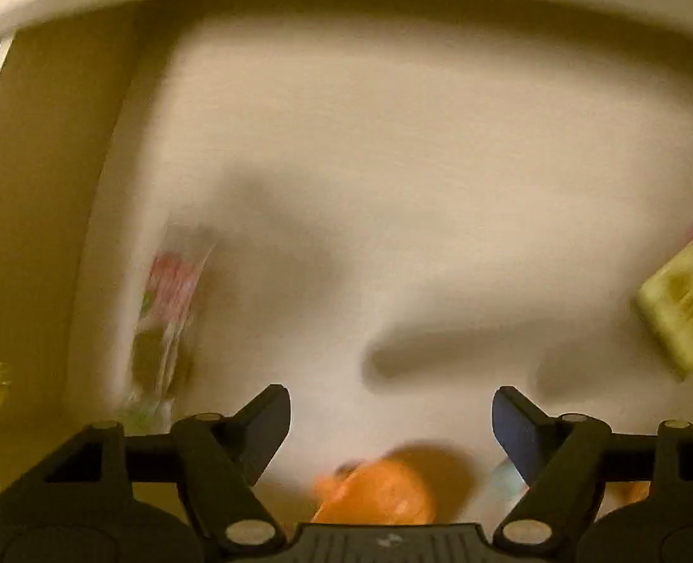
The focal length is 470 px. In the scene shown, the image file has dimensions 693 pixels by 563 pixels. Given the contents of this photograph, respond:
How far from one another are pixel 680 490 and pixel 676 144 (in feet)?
0.461

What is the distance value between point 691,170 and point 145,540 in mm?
192

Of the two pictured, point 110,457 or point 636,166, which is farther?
point 636,166

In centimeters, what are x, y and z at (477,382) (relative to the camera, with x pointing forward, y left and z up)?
(16.2, -4.7, -3.7)

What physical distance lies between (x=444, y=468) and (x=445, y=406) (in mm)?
25

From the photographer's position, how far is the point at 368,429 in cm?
17.5

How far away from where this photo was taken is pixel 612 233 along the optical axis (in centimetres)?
14.7

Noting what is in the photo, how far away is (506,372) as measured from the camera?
159 mm

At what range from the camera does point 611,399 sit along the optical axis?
14.5cm

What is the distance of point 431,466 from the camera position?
0.545ft

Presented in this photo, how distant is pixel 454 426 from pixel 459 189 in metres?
0.088

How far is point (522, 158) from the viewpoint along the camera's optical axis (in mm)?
159

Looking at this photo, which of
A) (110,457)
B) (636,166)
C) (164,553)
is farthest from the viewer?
(636,166)

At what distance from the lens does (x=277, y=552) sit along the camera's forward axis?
0.054 meters

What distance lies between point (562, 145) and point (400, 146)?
6.2cm

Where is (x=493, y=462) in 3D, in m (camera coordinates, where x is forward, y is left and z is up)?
(0.159, -0.053, -0.068)

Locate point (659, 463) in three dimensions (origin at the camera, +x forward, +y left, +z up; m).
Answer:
(0.064, -0.054, -0.032)

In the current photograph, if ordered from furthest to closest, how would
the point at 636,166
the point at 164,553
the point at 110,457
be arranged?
the point at 636,166 → the point at 110,457 → the point at 164,553

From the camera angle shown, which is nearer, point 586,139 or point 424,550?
point 424,550

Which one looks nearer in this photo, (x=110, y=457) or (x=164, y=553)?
(x=164, y=553)

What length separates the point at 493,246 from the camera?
16.2cm

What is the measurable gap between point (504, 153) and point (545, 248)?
38mm

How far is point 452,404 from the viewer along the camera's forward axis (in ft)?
0.540
